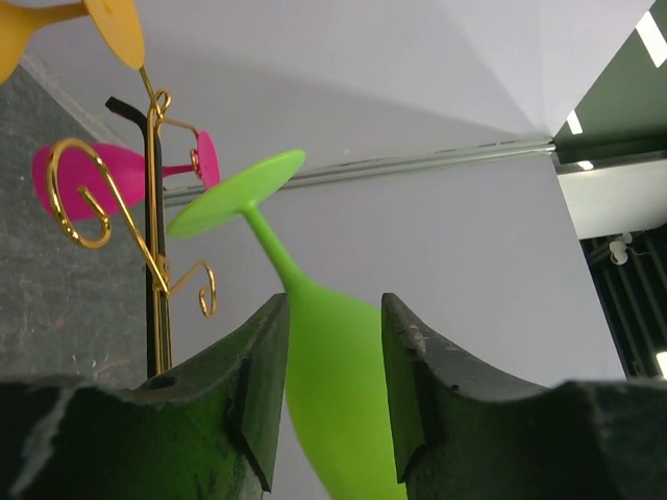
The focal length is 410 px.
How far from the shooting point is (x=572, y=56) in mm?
710

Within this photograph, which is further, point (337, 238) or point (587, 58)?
point (337, 238)

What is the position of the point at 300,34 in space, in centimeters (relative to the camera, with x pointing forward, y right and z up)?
(58.7, -5.7, 31.2)

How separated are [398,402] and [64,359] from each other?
0.61 meters

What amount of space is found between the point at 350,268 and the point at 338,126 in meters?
0.30

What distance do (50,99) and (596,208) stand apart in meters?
1.82

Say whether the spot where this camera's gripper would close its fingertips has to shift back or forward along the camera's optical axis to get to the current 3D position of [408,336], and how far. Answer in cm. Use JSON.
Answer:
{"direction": "back", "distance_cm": 4.9}

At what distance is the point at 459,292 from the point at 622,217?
1.40m

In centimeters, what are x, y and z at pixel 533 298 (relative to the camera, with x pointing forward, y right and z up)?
(85.8, 40.9, -10.4)

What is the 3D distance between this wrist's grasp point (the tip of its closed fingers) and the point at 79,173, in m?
0.38

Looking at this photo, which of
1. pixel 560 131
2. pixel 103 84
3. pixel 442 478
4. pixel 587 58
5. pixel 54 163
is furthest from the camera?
pixel 560 131

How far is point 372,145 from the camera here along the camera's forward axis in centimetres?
89.2

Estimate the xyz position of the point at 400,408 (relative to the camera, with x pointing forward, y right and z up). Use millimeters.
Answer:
(102, 15, -40)

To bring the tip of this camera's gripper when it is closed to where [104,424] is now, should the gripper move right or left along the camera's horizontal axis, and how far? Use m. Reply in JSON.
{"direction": "left", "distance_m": 0.020}

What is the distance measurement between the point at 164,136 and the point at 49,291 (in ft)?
1.16

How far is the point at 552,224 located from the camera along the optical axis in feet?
2.99

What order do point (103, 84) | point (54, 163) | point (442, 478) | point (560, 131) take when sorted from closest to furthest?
point (442, 478), point (54, 163), point (103, 84), point (560, 131)

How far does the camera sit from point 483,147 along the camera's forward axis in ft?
3.13

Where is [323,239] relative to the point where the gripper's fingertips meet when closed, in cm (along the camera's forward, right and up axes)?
(77.8, -3.5, 4.3)

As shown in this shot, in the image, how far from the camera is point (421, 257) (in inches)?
35.48

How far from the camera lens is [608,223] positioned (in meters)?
1.87

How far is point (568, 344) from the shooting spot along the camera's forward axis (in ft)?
2.70

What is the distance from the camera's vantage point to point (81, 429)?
3.5cm

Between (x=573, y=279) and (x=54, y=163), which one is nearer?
(x=54, y=163)

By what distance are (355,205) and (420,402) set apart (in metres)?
0.88

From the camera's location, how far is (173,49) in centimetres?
57.9

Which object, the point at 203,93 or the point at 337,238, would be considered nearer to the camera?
the point at 203,93
